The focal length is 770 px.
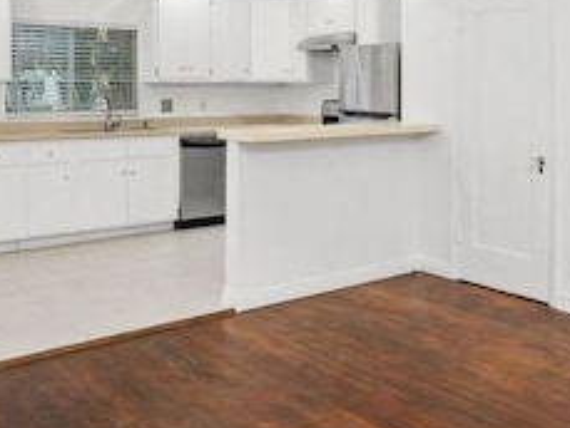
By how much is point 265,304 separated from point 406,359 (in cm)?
121

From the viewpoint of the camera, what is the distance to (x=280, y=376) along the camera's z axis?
385 centimetres

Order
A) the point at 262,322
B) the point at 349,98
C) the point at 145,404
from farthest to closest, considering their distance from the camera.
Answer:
the point at 349,98, the point at 262,322, the point at 145,404

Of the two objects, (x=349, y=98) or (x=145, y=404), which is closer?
(x=145, y=404)

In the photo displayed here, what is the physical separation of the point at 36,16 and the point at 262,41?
6.64 ft

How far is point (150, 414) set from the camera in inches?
138

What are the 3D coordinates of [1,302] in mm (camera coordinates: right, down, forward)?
(-1677, 490, 5096)

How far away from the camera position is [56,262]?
6.08 metres

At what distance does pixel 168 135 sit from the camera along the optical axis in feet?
22.7

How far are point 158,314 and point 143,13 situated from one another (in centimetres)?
348

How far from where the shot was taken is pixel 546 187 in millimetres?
4724

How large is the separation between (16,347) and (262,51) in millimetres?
4045

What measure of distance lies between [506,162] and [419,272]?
1.13 meters

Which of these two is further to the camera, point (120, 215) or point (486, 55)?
point (120, 215)

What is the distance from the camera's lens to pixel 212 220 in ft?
24.0

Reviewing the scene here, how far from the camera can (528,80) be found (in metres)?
4.73

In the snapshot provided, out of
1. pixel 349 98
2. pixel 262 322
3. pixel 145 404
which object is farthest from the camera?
pixel 349 98

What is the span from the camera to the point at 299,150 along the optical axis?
199 inches

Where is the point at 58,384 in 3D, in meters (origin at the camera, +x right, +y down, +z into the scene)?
(-1.00, 0.74, 3.87)

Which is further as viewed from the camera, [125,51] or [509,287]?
[125,51]

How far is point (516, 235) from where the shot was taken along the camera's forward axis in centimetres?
499

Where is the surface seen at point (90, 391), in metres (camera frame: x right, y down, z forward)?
(-0.84, 0.76, 3.77)

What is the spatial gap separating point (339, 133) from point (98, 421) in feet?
7.65
